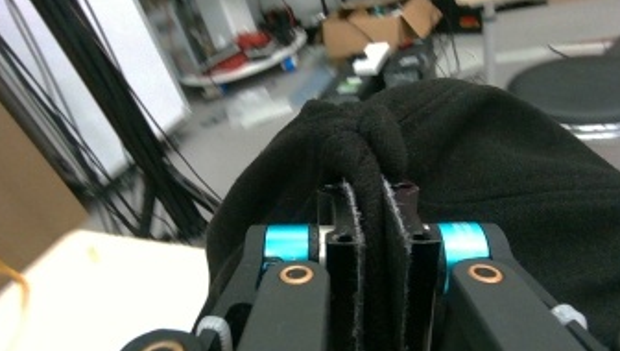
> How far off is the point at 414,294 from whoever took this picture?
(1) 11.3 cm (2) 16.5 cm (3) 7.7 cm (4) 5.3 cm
3
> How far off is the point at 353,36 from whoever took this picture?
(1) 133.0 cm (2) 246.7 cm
2
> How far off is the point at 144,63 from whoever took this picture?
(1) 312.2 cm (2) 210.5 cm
2
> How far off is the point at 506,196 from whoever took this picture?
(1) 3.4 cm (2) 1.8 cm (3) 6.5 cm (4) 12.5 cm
4
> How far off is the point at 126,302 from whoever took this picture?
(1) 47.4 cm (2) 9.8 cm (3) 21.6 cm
1
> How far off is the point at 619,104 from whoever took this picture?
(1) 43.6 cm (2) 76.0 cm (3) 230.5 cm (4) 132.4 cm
2
